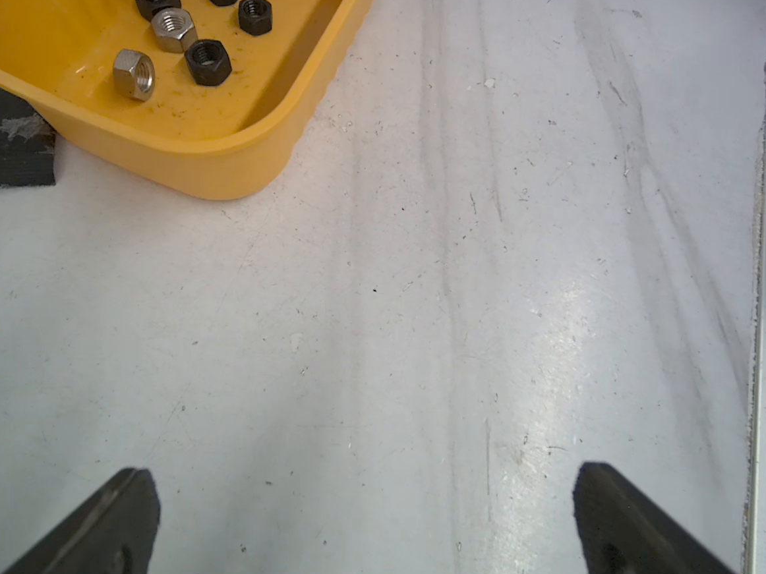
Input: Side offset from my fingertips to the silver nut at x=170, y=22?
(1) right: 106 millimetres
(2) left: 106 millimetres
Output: 2
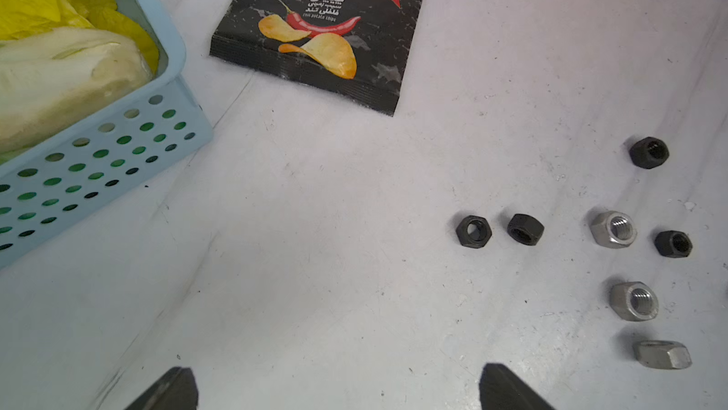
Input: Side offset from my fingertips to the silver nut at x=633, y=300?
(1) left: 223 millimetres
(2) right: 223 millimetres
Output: 2
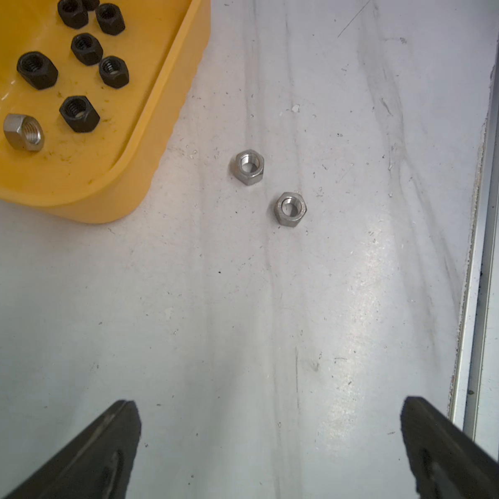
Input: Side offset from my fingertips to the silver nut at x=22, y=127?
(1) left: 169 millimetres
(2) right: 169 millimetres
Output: 1
